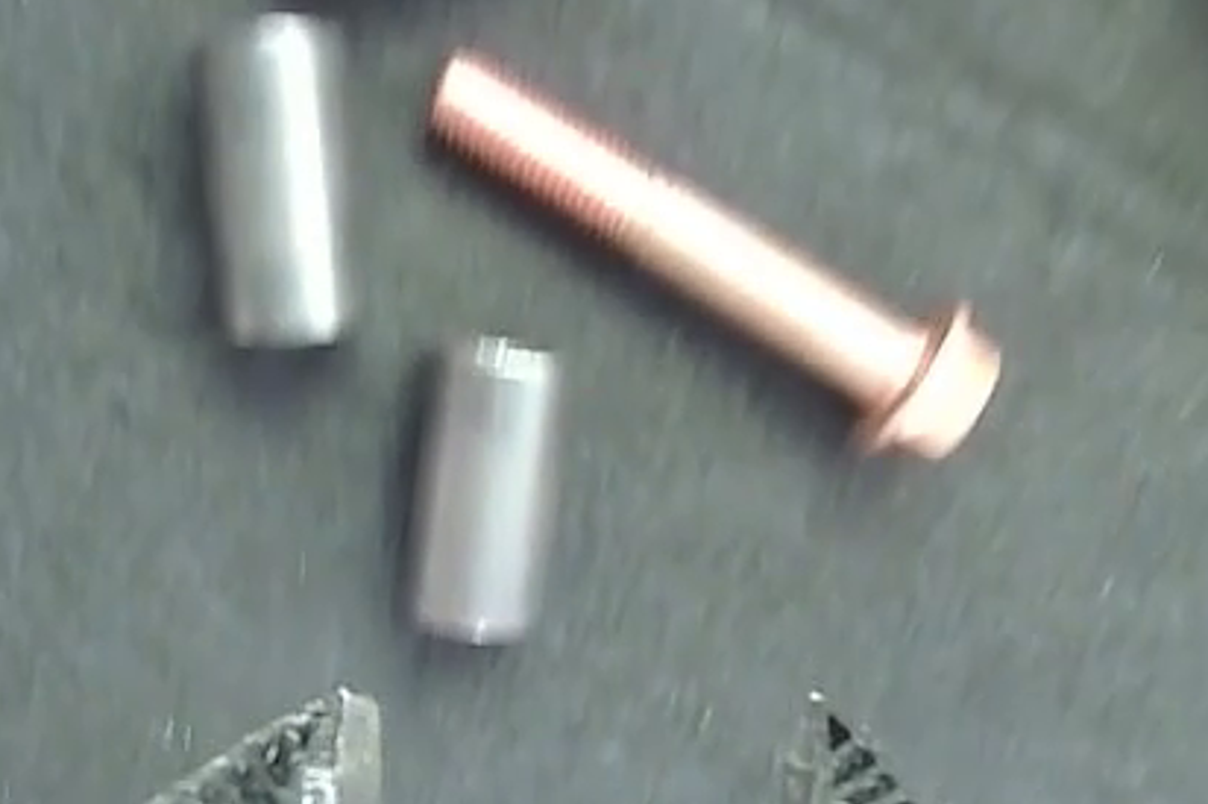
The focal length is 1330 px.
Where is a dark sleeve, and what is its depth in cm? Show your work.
Location: (485, 485)
Endpoints: (463, 643), (505, 338)
Apparent size = sqrt((505 - 463)**2 + (643 - 338)**2) = 308 px
True size ~ 4.2 cm
Depth = focal length * true size / apparent size = 1330 * 4.2 / 308 = 18.1 cm
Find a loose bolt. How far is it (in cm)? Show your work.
Location: (719, 250)
Endpoints: (432, 130), (980, 411)
Apparent size = sqrt((980 - 432)**2 + (411 - 130)**2) = 616 px
True size ~ 7.7 cm
Depth = focal length * true size / apparent size = 1330 * 7.7 / 616 = 16.6 cm
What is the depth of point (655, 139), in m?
0.17
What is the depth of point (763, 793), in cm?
19.0
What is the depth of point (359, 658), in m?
0.18
